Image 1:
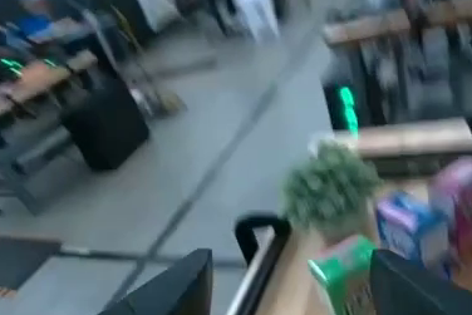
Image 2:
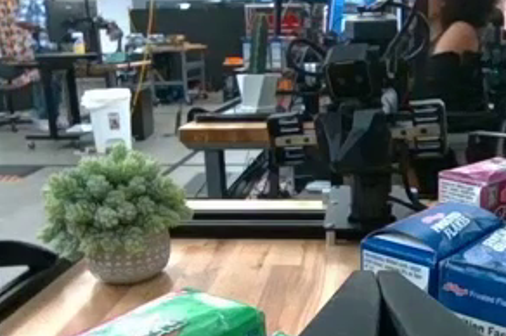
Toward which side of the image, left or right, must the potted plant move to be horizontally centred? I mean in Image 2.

Right

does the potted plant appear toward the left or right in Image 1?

Right

